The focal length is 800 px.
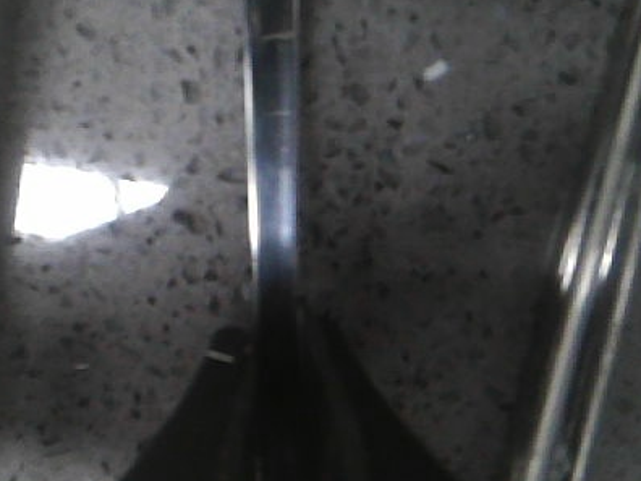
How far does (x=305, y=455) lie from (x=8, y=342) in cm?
5.2

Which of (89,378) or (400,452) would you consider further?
(89,378)

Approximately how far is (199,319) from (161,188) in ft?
0.071

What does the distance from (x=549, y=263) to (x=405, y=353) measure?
0.026m

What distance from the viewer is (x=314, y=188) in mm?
121

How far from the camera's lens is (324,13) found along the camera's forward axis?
0.114m

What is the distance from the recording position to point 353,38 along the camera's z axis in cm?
11.6

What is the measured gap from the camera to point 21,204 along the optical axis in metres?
0.118

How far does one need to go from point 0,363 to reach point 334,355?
0.056m

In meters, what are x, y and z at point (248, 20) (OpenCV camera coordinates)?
(-0.010, -0.032, 0.112)

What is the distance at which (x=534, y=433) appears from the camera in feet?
0.440

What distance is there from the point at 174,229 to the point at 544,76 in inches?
2.37

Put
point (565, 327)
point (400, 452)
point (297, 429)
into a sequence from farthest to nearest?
point (565, 327), point (297, 429), point (400, 452)

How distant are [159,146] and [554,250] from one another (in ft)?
0.205

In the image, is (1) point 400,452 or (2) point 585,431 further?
(2) point 585,431

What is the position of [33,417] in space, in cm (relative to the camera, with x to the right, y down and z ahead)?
(-4.5, 2.8, 12.7)

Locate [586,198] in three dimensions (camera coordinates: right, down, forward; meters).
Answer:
(0.040, -0.007, 0.125)

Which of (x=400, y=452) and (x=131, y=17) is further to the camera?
(x=131, y=17)

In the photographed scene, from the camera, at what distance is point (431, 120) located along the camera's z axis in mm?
120

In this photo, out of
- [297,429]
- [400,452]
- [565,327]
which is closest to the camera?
[400,452]

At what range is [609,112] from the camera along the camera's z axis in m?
0.122

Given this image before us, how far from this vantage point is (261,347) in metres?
0.124

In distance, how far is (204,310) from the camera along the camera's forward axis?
12.5cm
